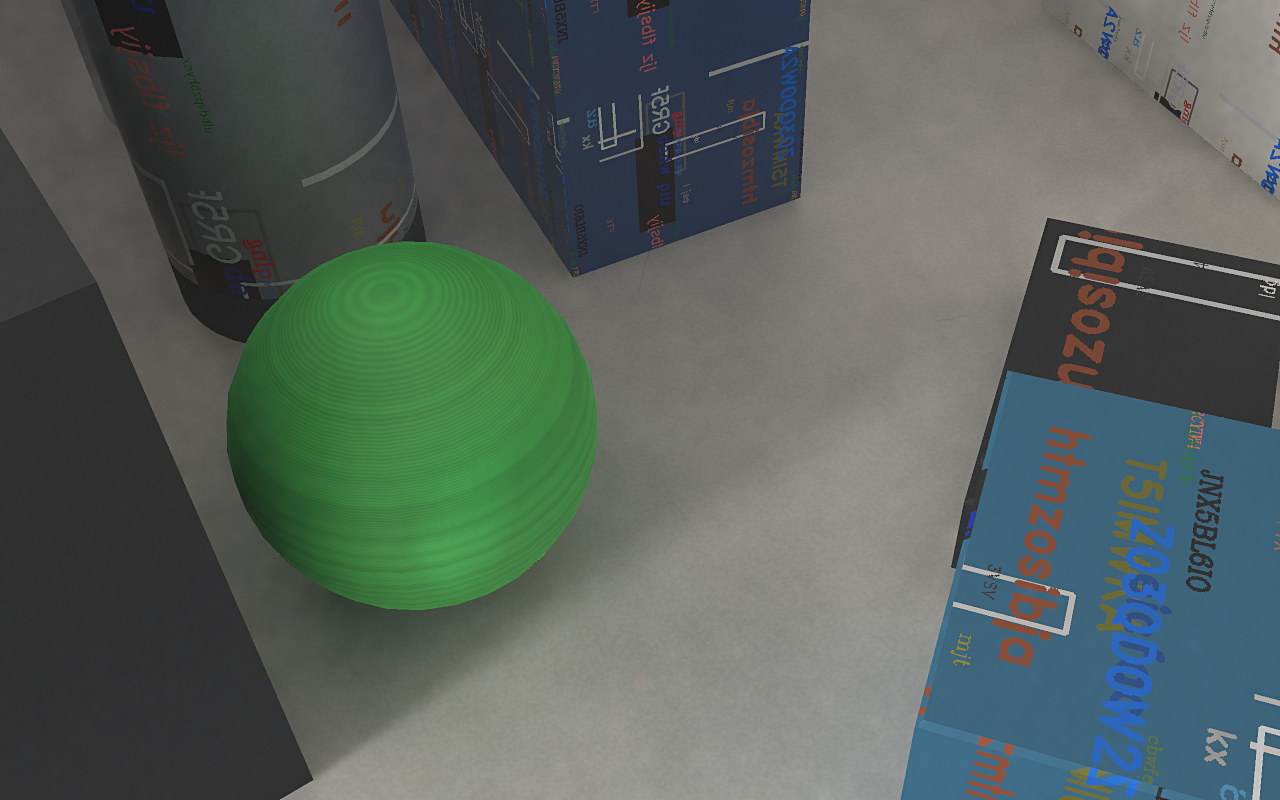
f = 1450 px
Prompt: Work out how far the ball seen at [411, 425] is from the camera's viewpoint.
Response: ~0.233 m

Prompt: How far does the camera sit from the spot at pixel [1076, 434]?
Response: ~0.206 m

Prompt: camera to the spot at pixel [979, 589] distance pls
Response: ~0.190 m

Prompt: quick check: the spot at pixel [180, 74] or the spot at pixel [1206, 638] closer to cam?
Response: The spot at pixel [1206, 638]

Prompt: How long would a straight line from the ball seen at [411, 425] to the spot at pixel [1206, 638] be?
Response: ~0.122 m

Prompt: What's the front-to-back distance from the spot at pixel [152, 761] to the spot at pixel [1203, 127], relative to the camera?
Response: ~0.135 m

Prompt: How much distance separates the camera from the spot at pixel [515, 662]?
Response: ~0.270 m

